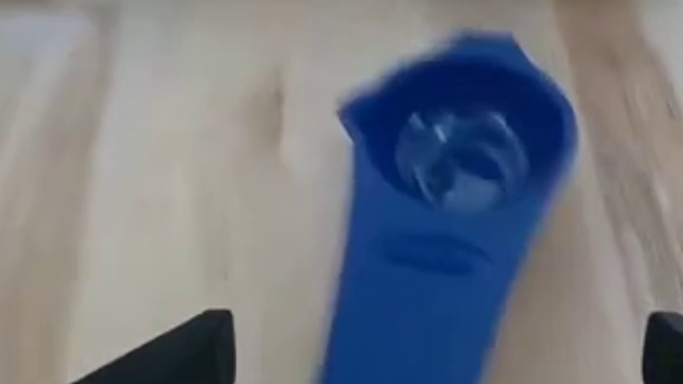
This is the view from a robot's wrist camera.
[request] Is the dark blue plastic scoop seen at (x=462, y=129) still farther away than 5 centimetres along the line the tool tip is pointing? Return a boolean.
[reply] True
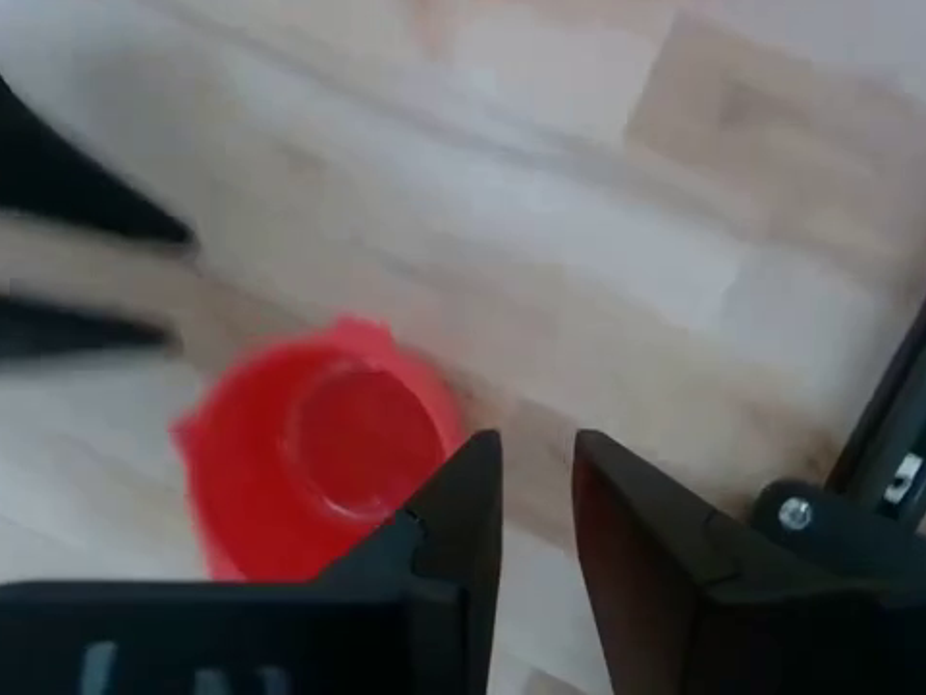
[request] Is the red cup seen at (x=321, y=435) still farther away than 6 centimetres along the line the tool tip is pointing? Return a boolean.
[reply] True
